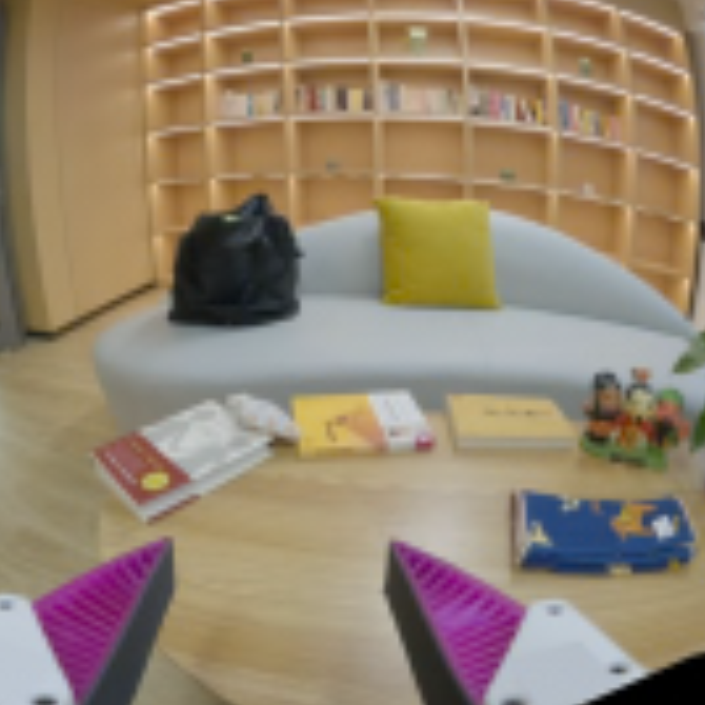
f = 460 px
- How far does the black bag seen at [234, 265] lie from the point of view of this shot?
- 118.8cm.
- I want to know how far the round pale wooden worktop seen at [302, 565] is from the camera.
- The depth is 45.4cm.
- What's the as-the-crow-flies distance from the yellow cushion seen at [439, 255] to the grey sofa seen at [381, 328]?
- Approximately 38.1cm.
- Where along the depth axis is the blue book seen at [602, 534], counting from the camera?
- 47.1cm.
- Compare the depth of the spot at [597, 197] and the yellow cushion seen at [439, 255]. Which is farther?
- That would be the spot at [597, 197].
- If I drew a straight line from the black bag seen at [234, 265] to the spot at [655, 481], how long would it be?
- The distance is about 108.9cm.
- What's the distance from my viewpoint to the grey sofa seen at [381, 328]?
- The camera is 130.4cm from the grey sofa seen at [381, 328].
